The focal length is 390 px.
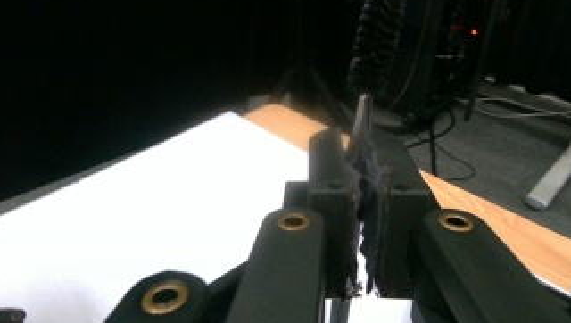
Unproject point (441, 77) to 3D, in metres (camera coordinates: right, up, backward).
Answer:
(0.707, 0.379, -1.688)

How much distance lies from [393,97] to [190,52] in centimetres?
88.0

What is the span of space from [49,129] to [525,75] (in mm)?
2099

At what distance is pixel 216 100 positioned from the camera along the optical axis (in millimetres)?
1474

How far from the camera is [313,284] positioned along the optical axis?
57 millimetres

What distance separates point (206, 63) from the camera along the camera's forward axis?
4.488 ft

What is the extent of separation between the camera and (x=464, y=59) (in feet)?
5.791

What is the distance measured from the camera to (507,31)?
1.864m

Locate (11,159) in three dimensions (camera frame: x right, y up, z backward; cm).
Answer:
(-71.4, 0.7, -106.5)

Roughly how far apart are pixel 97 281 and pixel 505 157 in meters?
1.582

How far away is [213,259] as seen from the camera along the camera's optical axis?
0.410 metres

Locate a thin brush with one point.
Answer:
(379, 15)

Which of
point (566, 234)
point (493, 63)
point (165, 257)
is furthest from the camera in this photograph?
point (493, 63)

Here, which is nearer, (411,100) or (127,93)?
(127,93)

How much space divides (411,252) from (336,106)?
5.036 ft

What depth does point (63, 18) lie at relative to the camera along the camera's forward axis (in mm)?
1004

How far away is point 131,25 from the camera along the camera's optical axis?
113.3 cm

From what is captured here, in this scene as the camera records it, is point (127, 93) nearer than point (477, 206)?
No
